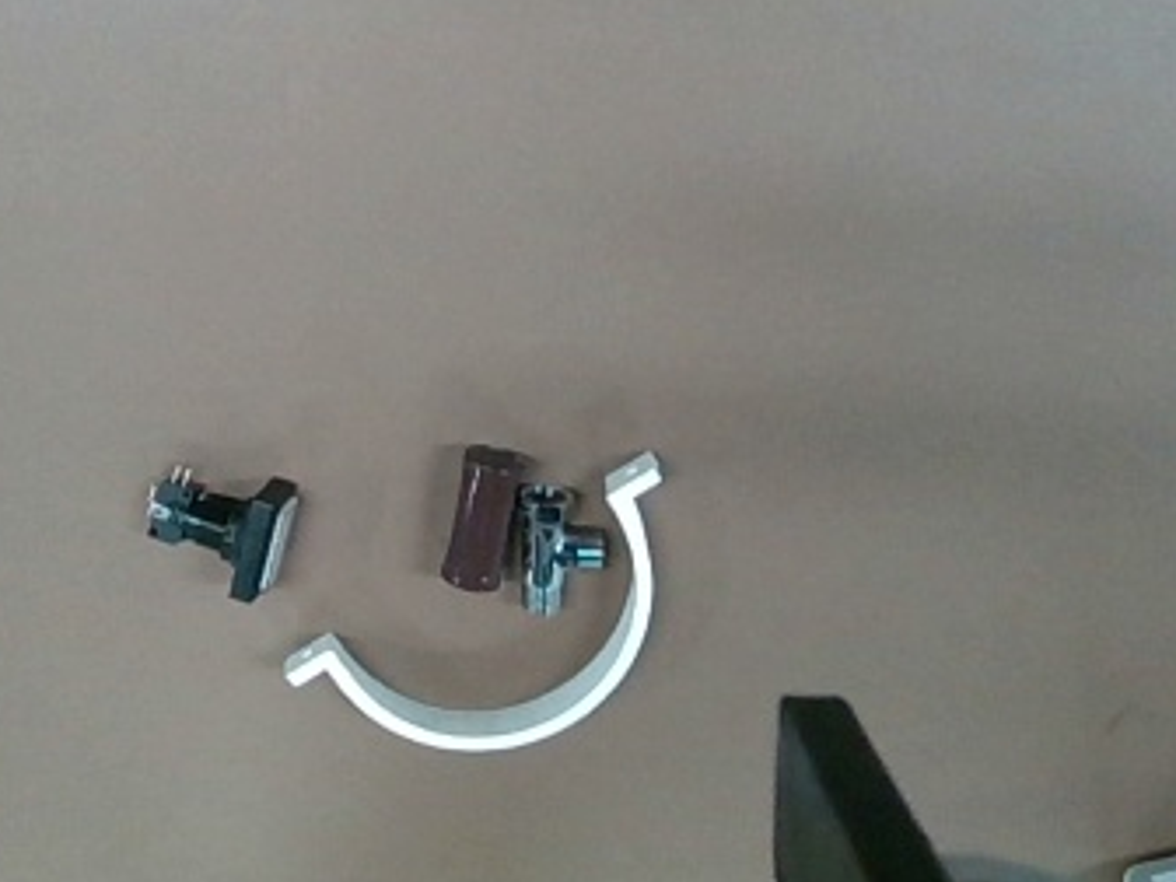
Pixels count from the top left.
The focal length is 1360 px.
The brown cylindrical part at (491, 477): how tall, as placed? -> 24 mm
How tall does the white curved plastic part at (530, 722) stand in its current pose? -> 17 mm
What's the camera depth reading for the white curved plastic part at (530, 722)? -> 642 mm
